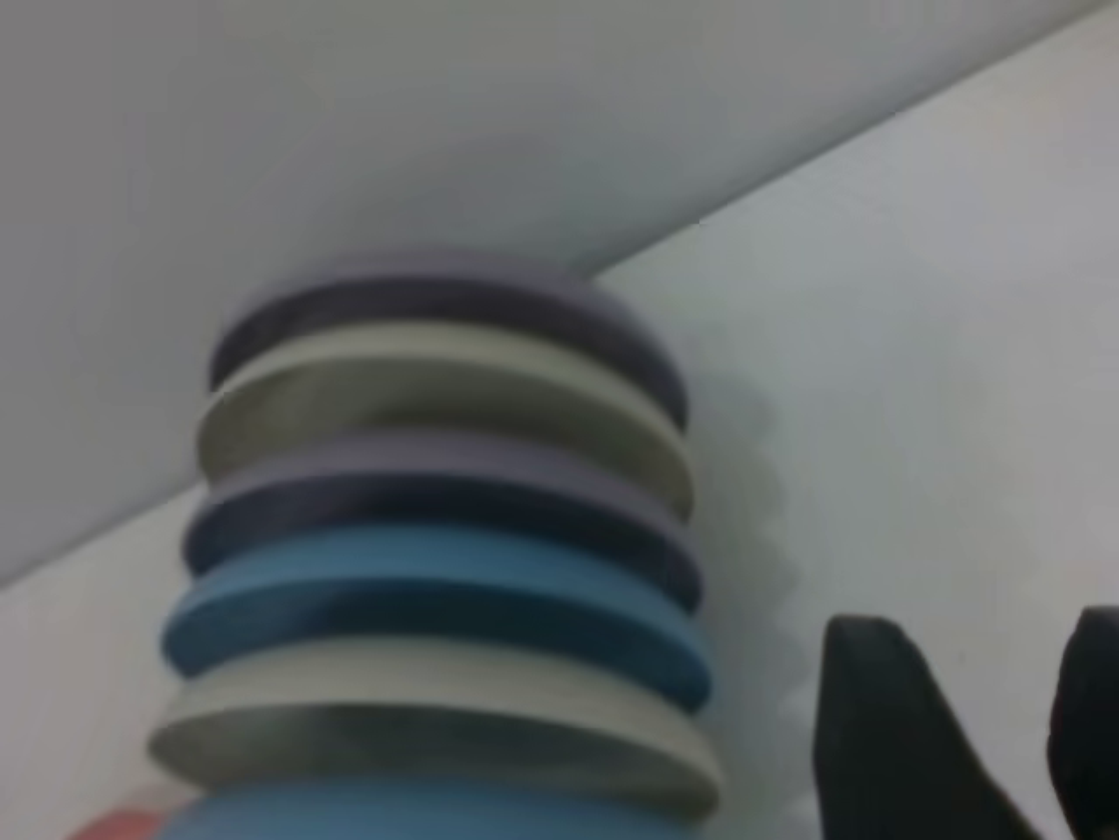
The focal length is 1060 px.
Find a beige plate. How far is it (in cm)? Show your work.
Position in the image: (333, 384)
Edges: (217, 392), (672, 426)
Span in the image = √((672 - 217)² + (426 - 392)²) = 456 px
Real span ≈ 16.5 cm
Depth = focal length × real span / span in the image = 1060 × 16.5 / 456 = 38.4 cm
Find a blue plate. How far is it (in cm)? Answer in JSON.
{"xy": [390, 578], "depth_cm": 30.5}
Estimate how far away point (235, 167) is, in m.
0.457
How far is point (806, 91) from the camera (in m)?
0.488
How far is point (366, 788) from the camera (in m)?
0.284
